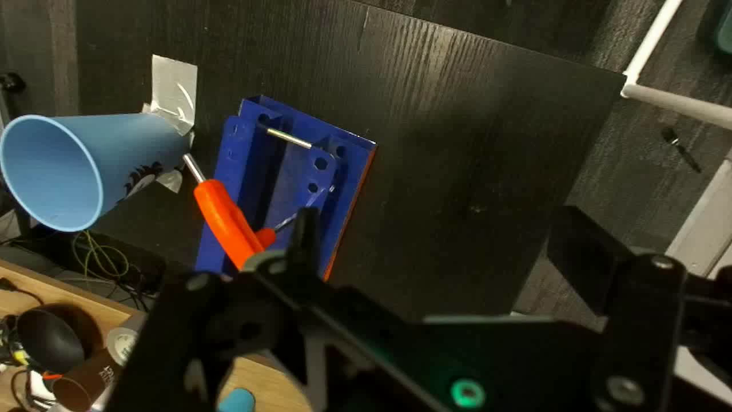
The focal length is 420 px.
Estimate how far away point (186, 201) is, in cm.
46.3
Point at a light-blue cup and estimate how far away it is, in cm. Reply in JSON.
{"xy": [70, 178], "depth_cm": 36.8}
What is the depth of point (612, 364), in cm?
7.5
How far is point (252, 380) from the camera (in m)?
0.91
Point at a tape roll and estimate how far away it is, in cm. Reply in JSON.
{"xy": [123, 335], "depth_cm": 88.3}
